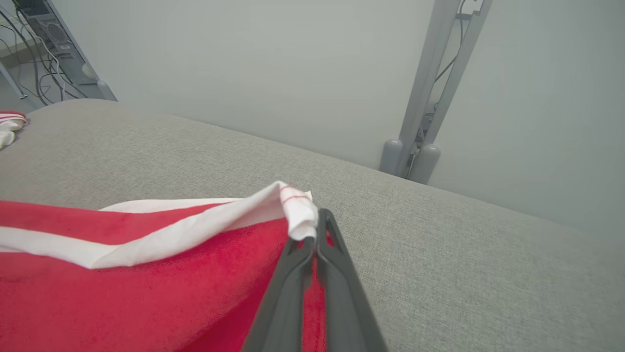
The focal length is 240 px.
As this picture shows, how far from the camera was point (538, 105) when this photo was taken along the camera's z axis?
35.9 cm

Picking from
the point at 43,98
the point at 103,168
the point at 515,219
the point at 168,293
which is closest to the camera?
the point at 168,293

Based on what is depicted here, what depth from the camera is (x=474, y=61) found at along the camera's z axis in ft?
1.19

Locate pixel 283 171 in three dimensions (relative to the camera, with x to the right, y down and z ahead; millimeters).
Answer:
(-32, -27, 267)

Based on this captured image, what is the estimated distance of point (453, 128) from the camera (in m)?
0.45

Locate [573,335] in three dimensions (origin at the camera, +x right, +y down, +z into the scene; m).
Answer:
(0.170, 0.091, 0.146)

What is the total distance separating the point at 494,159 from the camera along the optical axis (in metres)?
0.45

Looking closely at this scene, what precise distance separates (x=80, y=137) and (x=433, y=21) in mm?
542

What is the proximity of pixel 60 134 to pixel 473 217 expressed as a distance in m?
0.56

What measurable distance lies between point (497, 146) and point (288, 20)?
443mm

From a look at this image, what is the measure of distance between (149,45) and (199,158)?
1.788 ft

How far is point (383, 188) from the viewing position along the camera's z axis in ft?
0.81

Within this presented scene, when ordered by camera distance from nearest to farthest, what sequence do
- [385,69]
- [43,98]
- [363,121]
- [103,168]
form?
[103,168] < [385,69] < [363,121] < [43,98]

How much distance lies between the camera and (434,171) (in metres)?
0.53

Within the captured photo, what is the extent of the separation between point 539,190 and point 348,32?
461mm

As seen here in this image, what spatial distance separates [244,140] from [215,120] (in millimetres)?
452

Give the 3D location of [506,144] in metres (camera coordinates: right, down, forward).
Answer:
(0.347, -0.091, 0.424)

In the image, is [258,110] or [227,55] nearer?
[227,55]

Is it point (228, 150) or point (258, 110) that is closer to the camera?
point (228, 150)

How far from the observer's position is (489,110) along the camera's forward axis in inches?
15.70

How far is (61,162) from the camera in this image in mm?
293

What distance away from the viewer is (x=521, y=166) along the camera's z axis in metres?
0.44
